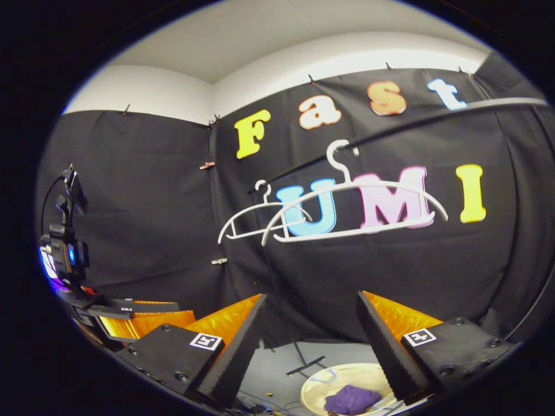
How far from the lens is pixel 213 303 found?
3.393 ft

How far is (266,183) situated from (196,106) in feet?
5.64

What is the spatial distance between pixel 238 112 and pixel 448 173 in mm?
1274

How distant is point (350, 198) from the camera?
75.6cm

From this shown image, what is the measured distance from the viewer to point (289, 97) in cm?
90.6

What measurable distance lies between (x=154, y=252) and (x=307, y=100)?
4.243 ft

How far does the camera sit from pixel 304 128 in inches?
33.98

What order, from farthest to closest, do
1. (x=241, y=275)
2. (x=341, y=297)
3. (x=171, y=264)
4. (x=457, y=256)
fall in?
(x=241, y=275), (x=171, y=264), (x=341, y=297), (x=457, y=256)

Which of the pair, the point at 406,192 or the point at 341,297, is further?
the point at 341,297

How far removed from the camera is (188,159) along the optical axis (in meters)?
1.09

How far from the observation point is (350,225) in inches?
29.97

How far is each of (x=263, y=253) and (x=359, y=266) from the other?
0.56 m

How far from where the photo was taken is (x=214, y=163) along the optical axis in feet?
3.81

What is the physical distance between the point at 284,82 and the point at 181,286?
1816 mm

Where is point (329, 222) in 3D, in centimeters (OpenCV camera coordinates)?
(23.6, 7.3, 81.2)

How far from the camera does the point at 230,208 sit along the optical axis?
1110 mm

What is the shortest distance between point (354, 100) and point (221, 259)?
1.29 meters

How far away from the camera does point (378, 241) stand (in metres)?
0.70

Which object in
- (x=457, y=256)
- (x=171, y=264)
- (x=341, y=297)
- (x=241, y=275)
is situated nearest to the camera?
(x=457, y=256)

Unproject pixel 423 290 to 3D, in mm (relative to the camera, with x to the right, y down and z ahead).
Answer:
(651, 440, 570)

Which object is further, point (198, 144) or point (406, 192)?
point (198, 144)

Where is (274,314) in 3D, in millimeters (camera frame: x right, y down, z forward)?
(-50, 820, 1082)

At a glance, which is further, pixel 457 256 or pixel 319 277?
pixel 319 277
